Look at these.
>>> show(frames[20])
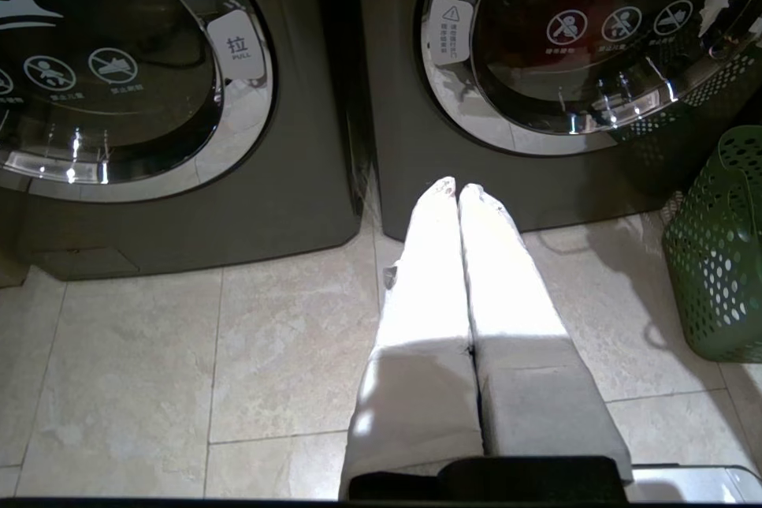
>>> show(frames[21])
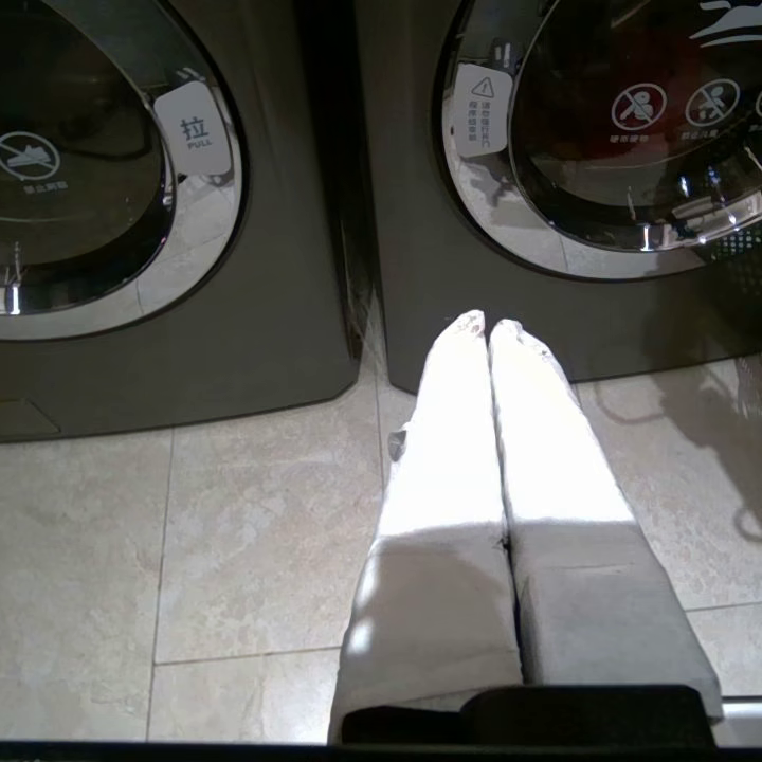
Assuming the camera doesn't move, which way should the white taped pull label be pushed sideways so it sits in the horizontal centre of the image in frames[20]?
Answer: Right
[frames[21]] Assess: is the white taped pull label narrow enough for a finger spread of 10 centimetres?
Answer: Yes
